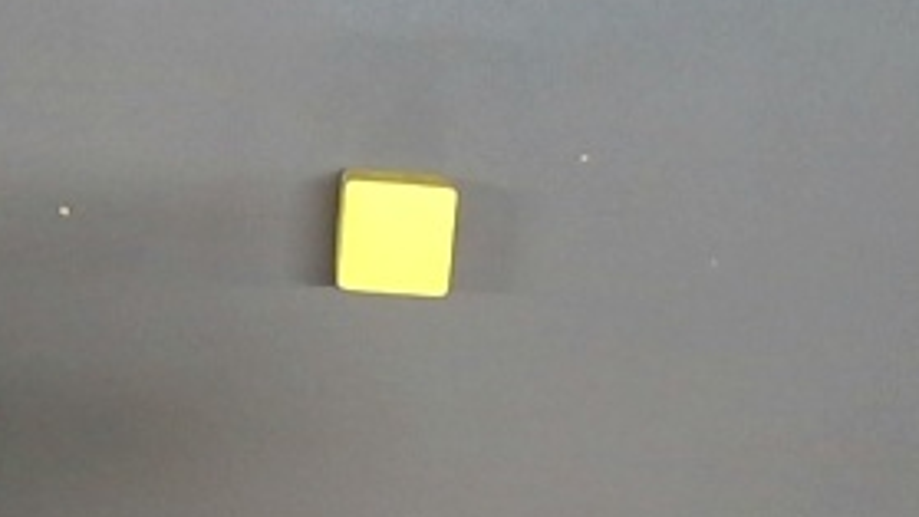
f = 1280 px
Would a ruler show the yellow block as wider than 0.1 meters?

No.

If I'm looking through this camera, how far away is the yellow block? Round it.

Roughly 0.57 meters.

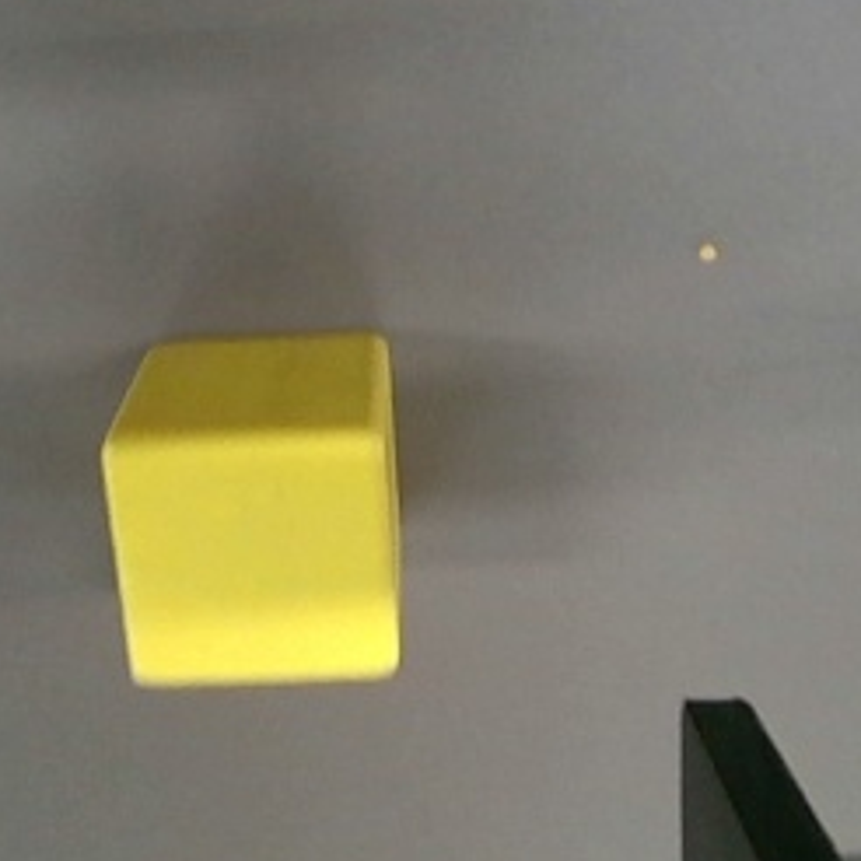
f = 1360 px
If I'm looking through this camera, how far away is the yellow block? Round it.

Roughly 0.24 meters.

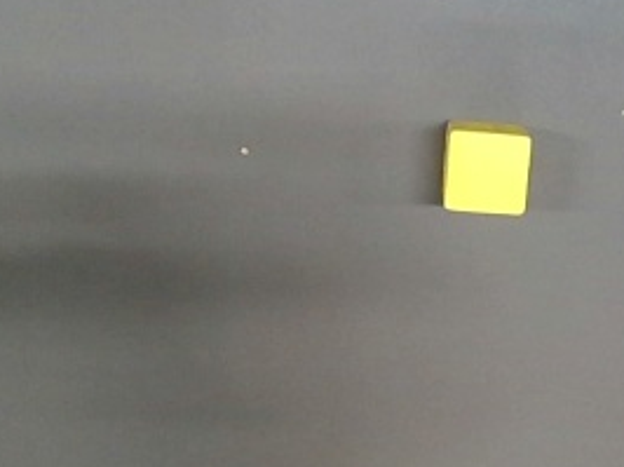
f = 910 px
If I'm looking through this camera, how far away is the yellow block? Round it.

Roughly 0.55 meters.

